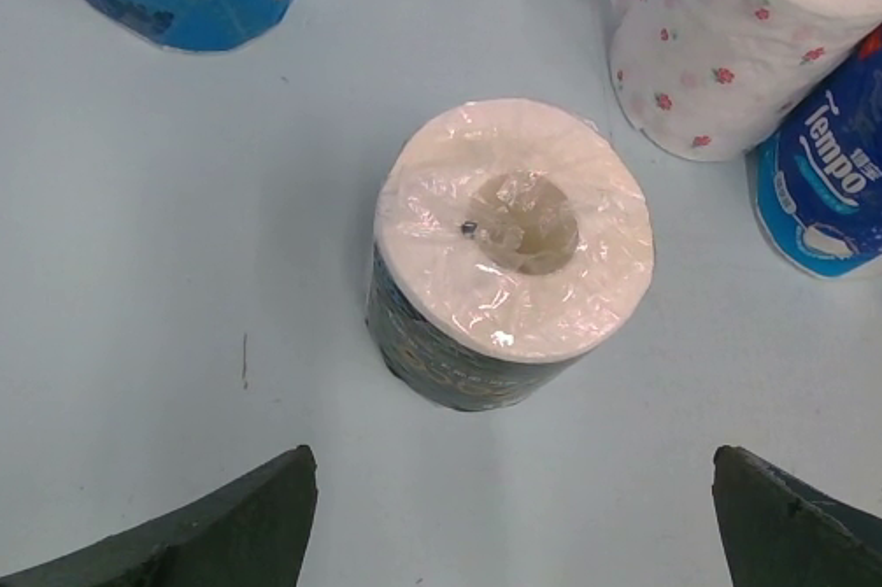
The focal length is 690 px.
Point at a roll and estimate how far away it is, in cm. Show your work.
Position in the image: (516, 240)
Edges: (414, 137), (574, 361)
Apparent size = sqrt((574 - 414)**2 + (361 - 137)**2) = 275 px
Real size ~ 9.4 cm
Distance = focal length * real size / apparent size = 690 * 9.4 / 275 = 23.6 cm
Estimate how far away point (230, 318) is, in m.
0.302
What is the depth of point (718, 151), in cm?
37.9
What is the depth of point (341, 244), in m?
0.323
